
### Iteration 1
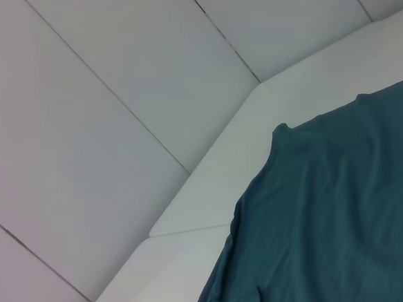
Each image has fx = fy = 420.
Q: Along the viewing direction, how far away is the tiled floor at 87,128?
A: 0.952 m
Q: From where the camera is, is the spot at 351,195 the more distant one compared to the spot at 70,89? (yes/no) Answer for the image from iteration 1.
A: no
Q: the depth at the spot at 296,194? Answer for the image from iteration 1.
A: 0.602 m

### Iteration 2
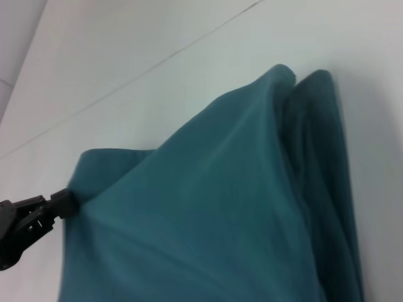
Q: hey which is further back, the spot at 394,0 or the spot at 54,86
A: the spot at 54,86
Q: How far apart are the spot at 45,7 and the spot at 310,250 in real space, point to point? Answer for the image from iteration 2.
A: 1.055 m
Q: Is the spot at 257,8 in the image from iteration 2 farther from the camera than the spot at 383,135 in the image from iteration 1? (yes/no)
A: no
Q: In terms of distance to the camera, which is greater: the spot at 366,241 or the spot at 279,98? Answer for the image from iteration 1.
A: the spot at 279,98
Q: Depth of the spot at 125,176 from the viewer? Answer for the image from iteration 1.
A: 0.985 m
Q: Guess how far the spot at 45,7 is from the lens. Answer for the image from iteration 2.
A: 1.084 m
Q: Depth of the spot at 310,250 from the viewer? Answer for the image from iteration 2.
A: 0.229 m
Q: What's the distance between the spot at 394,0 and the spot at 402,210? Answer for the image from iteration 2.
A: 0.148 m
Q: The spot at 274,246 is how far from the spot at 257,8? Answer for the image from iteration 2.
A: 0.248 m
